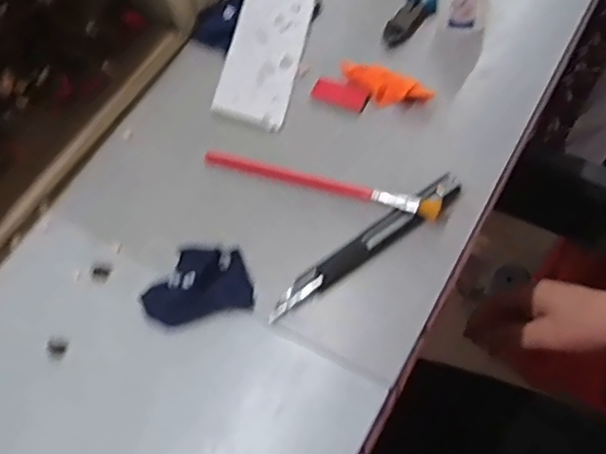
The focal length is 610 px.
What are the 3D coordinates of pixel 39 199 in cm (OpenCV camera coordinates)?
(-17.7, -1.8, 43.4)

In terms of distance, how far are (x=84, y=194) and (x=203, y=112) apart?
10.1 cm

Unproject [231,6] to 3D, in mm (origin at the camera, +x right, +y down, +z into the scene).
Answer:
(-56, -177, 503)

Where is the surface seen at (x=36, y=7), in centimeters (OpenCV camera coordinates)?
(-20.4, -17.0, 50.2)

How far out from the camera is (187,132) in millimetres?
448

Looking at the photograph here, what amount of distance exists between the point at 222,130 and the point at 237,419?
20.4cm

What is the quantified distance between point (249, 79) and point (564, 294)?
0.994ft

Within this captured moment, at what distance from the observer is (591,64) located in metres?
0.697

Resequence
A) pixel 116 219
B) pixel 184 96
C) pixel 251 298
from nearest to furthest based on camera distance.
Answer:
1. pixel 251 298
2. pixel 116 219
3. pixel 184 96

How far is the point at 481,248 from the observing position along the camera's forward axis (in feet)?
3.137

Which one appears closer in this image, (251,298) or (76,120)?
(251,298)

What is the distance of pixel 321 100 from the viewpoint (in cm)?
44.4

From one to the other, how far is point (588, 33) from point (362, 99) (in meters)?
0.443

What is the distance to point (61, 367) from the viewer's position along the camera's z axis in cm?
37.6

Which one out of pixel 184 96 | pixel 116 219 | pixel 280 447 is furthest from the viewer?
pixel 184 96

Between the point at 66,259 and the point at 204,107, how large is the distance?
0.142 m

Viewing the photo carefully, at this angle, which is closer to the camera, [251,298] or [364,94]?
[251,298]

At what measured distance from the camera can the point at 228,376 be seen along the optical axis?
358 millimetres

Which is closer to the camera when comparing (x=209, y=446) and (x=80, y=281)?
(x=209, y=446)

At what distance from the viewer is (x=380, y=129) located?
42.9 cm

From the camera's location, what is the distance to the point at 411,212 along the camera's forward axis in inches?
14.87

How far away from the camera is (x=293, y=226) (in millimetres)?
400

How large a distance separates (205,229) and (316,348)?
0.112 meters
